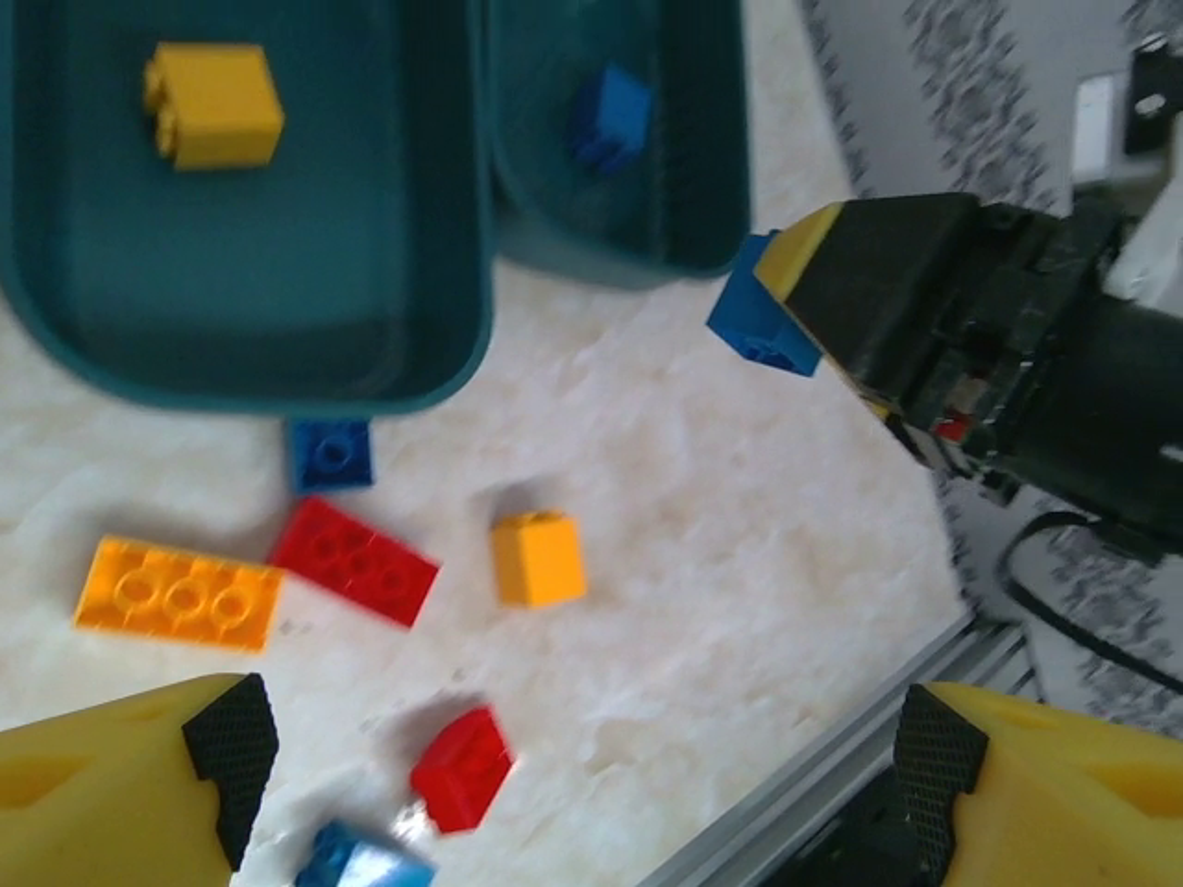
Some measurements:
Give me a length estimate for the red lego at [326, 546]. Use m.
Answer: 0.065 m.
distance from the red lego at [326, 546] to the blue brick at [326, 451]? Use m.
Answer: 0.039 m.
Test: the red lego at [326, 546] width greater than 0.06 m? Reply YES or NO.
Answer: NO.
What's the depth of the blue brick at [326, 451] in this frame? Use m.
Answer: 0.301 m.
